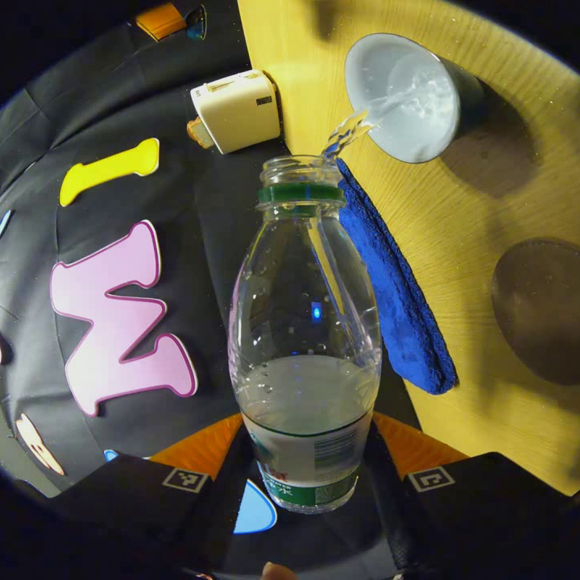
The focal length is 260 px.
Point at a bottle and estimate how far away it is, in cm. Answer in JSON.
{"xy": [304, 322], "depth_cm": 8.1}
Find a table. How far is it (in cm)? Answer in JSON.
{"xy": [510, 184], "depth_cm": 8.8}
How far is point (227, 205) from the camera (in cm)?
47.1
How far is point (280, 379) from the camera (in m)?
0.084
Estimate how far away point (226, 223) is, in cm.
46.1
